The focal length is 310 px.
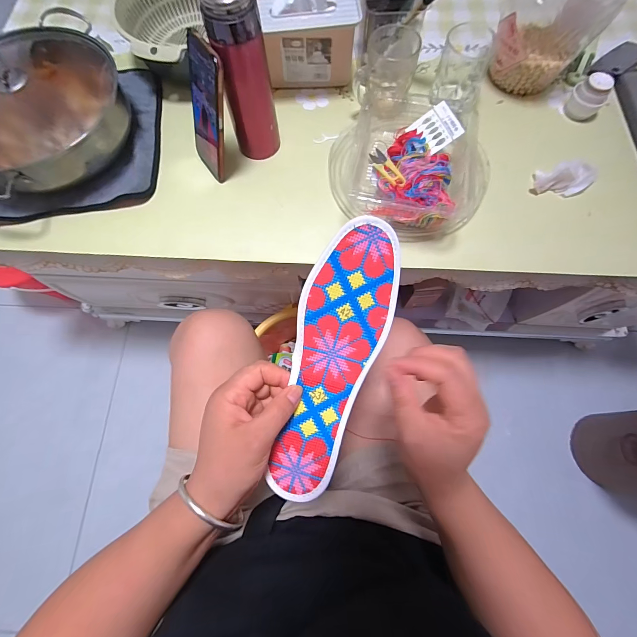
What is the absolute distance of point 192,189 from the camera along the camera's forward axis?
490 mm

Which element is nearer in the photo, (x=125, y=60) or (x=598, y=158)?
(x=598, y=158)

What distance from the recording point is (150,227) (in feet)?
1.560

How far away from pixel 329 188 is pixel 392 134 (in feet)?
0.462

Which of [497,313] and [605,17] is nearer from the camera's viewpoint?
[605,17]

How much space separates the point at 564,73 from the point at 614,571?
4.480 feet

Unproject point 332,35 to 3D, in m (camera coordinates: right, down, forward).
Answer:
(0.021, -0.434, 0.478)

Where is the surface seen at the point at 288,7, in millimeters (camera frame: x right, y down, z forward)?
(-44, -461, 460)

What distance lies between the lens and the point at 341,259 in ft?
0.864

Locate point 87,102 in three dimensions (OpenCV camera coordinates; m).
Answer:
(-0.367, -0.343, 0.493)

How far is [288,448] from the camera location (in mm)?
278

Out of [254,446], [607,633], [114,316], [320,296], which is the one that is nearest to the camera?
[254,446]

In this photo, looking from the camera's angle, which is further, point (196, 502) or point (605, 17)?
point (605, 17)

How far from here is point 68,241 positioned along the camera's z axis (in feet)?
1.542

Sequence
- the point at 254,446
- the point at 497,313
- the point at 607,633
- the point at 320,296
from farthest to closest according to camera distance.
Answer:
the point at 607,633
the point at 497,313
the point at 320,296
the point at 254,446

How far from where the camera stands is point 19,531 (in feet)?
2.914

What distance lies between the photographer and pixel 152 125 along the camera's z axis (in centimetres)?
52.4

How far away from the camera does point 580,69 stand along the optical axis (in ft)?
1.762

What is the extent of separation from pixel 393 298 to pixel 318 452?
154mm

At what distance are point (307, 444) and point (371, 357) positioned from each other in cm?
9.7

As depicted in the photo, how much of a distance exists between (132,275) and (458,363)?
0.505 meters

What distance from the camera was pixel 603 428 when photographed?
77.1 cm

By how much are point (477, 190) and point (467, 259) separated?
4.42 inches
